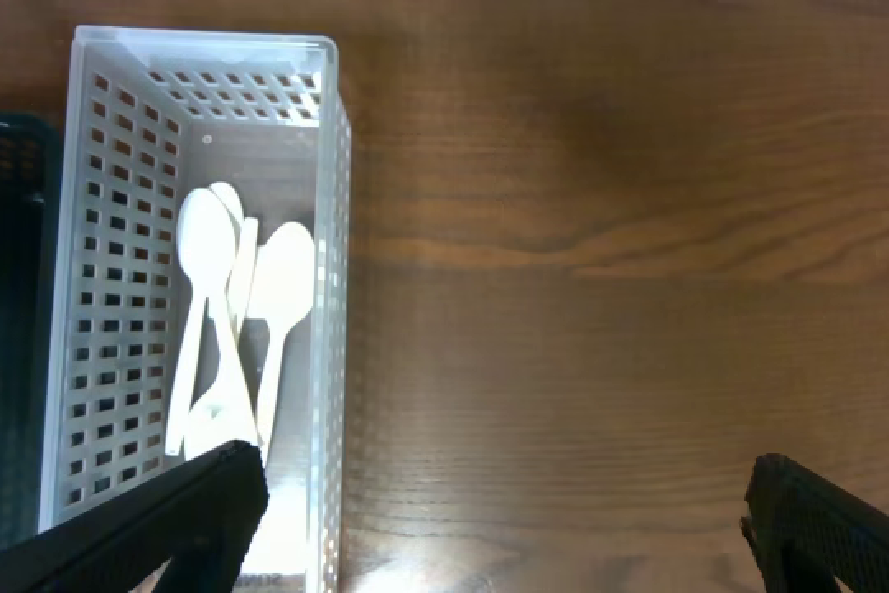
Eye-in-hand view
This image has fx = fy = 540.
Lining my fingers up with the white spoon at [285, 266] takes a sideways move of 136 mm left.
The TCP reaches the black basket at [18, 139] after a tool-frame translation of 255 mm left, 30 mm up and 213 mm forward.
Compared with the fingertips, the white basket at [204, 107] sits off to the side by 181 mm left.
Measured from the camera, the white spoon at [285, 266] is 332 mm away.
Projected onto the approach axis, the distance from the fingertips to the white basket at [204, 107] comes to 265 mm.
